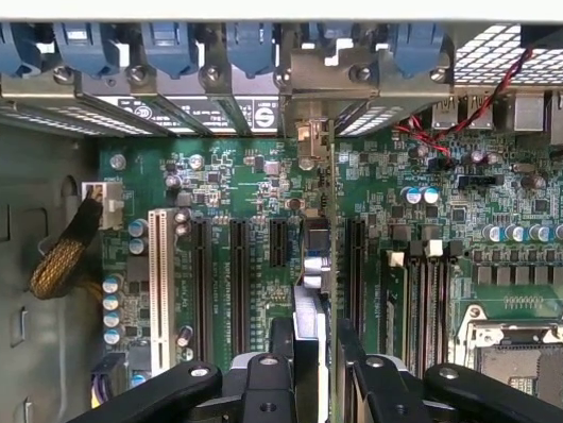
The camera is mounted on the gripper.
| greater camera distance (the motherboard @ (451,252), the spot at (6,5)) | the motherboard @ (451,252) |
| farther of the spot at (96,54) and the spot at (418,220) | the spot at (418,220) |
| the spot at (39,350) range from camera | 0.18m |
